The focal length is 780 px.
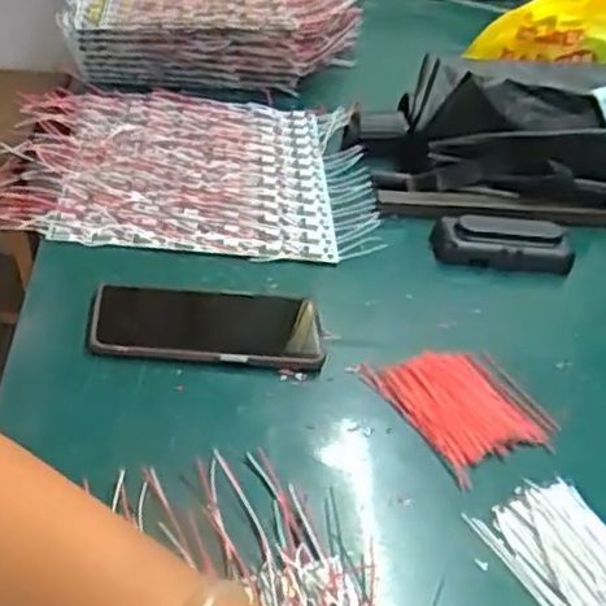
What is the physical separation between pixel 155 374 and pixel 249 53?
0.49 meters

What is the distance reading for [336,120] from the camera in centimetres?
85.5

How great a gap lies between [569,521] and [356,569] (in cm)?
13.0

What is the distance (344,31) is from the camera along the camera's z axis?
2.989ft

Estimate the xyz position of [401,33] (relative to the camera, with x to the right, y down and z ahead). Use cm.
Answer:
(13.3, -39.9, 126.4)

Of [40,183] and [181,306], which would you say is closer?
[181,306]

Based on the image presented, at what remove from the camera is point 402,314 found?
629 mm

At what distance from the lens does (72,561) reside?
0.29 metres

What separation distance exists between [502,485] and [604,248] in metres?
0.32

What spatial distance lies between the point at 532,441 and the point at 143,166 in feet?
1.36

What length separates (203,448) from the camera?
0.47 metres

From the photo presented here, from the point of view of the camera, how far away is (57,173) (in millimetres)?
703

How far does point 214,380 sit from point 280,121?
41.0cm

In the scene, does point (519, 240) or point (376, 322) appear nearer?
point (376, 322)

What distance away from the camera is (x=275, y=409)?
0.52m

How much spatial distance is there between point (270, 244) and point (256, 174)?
112 mm

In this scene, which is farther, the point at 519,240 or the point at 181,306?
the point at 519,240

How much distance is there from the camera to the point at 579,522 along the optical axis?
0.47m

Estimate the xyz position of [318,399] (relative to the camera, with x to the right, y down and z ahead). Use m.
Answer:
(0.007, 0.066, 0.535)

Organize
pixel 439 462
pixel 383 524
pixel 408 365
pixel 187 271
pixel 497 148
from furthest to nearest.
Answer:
pixel 497 148 > pixel 187 271 > pixel 408 365 > pixel 439 462 > pixel 383 524

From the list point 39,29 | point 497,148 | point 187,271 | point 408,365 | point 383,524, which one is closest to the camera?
point 383,524

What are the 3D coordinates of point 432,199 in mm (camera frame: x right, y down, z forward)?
(107, -89, 745)

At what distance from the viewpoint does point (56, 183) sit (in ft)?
2.27
